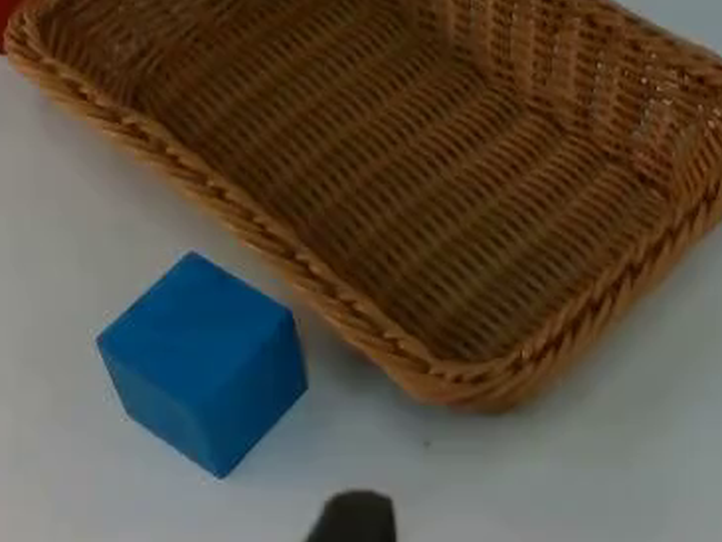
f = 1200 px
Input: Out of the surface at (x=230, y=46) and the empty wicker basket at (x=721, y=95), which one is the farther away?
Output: the surface at (x=230, y=46)
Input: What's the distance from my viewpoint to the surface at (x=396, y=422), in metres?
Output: 0.450 m
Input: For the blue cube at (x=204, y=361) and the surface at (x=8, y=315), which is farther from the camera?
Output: the surface at (x=8, y=315)
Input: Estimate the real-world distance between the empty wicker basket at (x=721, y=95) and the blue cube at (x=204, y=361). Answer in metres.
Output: 0.220 m
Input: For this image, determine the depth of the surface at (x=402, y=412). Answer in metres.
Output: 0.453 m
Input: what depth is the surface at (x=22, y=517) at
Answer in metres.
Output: 0.443 m
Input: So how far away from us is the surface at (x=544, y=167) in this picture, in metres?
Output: 0.506 m
